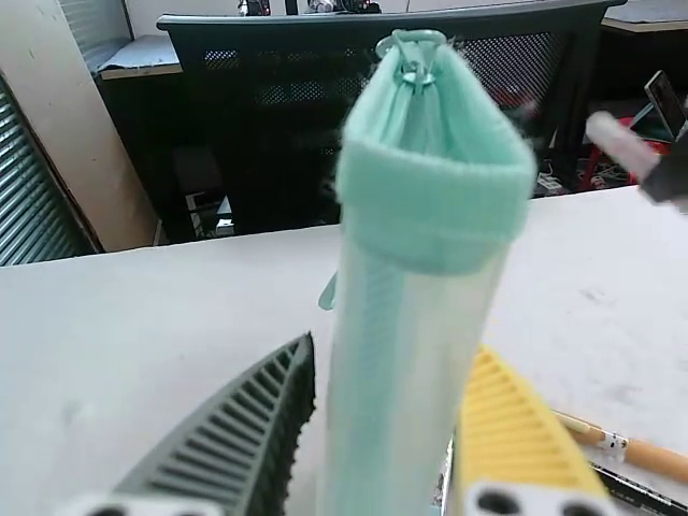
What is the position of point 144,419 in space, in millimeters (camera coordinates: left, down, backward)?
(122, 98, -297)

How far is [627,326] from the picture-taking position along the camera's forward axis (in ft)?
1.126

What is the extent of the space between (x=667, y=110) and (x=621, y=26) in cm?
30.9

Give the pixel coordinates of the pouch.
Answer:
(430, 183)

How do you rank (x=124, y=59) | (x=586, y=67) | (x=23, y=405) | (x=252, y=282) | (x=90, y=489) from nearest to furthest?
(x=90, y=489) → (x=23, y=405) → (x=252, y=282) → (x=586, y=67) → (x=124, y=59)

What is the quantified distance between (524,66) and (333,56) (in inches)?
8.47

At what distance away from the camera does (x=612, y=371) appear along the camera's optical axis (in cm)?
30.9

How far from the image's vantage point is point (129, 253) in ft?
1.515

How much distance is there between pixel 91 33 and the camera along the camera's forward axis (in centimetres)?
121.0

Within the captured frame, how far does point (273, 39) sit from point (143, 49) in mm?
1137

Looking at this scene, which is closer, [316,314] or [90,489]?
[90,489]

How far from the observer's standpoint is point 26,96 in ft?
2.687

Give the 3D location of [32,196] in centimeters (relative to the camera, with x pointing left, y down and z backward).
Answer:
(53.0, -10.7, -82.9)

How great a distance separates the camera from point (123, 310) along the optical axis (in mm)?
389

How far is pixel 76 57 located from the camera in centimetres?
105.2

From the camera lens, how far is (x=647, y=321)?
34.6cm

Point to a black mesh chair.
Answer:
(270, 97)

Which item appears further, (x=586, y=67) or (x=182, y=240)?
(x=182, y=240)

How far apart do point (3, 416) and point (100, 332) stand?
82 millimetres
